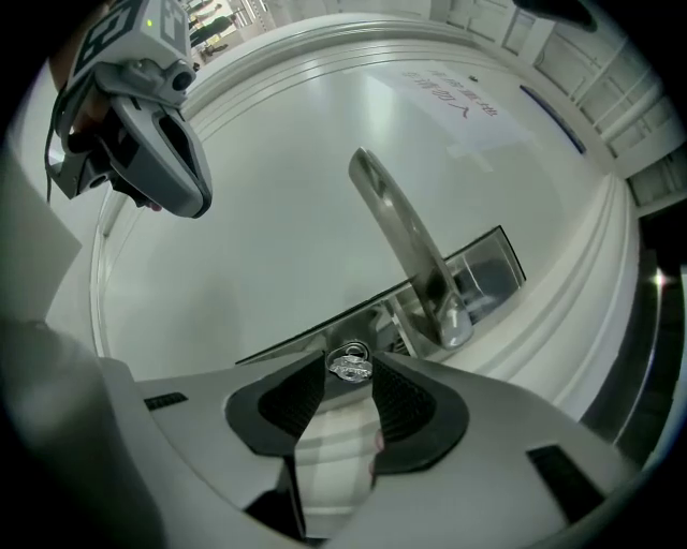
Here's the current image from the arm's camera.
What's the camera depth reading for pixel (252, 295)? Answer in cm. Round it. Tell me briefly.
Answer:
Depth: 16 centimetres.
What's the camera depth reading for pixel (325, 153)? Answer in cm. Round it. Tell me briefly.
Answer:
Depth: 17 centimetres.
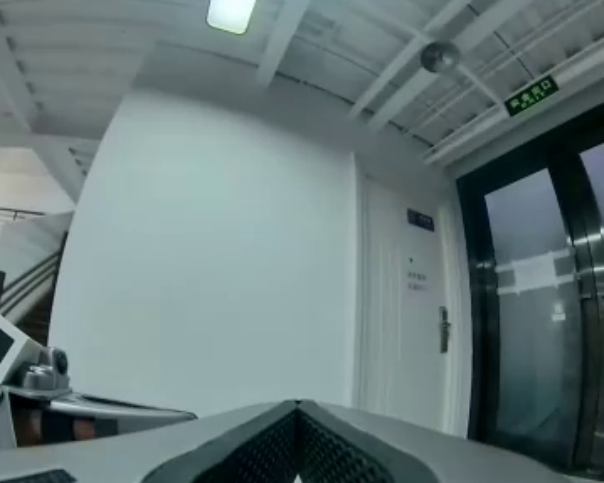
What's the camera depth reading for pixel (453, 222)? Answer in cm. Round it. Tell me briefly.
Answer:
Depth: 196 centimetres.
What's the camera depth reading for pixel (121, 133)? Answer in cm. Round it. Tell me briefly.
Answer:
Depth: 105 centimetres.
